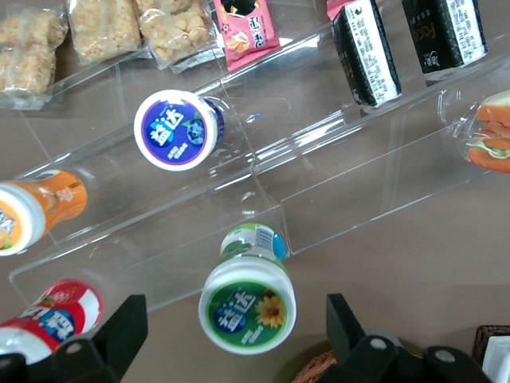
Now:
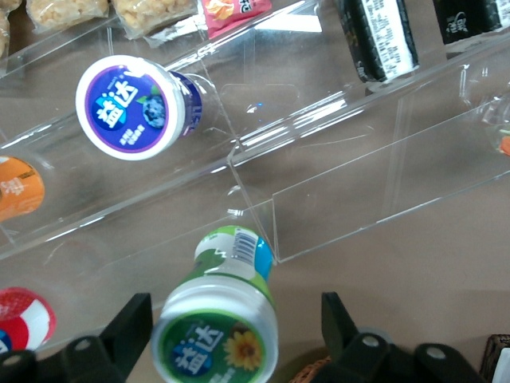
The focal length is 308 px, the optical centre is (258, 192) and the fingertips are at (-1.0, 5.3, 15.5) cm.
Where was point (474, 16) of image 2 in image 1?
[443, 54]
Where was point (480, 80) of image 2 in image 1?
[451, 104]
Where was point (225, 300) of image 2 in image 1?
[256, 272]
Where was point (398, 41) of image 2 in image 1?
[385, 74]
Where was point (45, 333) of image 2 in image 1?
[96, 316]
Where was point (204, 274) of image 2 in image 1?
[236, 257]
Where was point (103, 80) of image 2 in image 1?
[157, 109]
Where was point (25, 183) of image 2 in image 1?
[74, 192]
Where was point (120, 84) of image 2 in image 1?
[170, 111]
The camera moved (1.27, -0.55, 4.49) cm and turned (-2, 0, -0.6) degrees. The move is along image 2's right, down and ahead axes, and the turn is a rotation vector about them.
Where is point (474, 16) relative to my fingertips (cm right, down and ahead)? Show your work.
Match in image 1: (443, 54)
Lens distortion: small
Without the rotation = (443, 54) rotated by (2, 0, 0.6) degrees = (448, 43)
Disparity in y = 43 - 16 = 27 px
Pixels from centre = 43 - 192 = -149 px
Depth = (focal length * move down - pixels from centre * move ahead) / disparity = (308 * (-0.55) - (-149) * 4.49) / 27 = (-169.4 - (-669.01)) / 27 = 499.61 / 27 = 18.5 cm
Right of the camera: about 13.1 cm
Down from the camera: about -10.7 cm
Offset = (right, down, depth) - fingertips = (13.1, -10.7, 18.5) - (-1.0, 5.3, 15.5) = (14.1, -16.0, 3.0) cm
Between the fingers? no
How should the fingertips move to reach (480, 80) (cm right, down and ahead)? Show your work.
Match in image 1: (451, 104)
Lens distortion: small
Without the rotation = (451, 104) rotated by (2, 0, 0.6) degrees = (454, 94)
Disparity in x = 454 - 480 = -26 px
Pixels from centre = 454 - 258 = 196 px
Depth = (focal length * move right - pixels from centre * move ahead) / disparity = (308 * 1.27 - 196 * 4.49) / (-26) = (391.16 - 880.04) / (-26) = -488.88 / (-26) = 18.8 cm
Right of the camera: about 13.7 cm
Down from the camera: about -6.9 cm
Offset = (right, down, depth) - fingertips = (13.7, -6.9, 18.8) - (-1.0, 5.3, 15.5) = (14.7, -12.2, 3.3) cm
Between the fingers? no
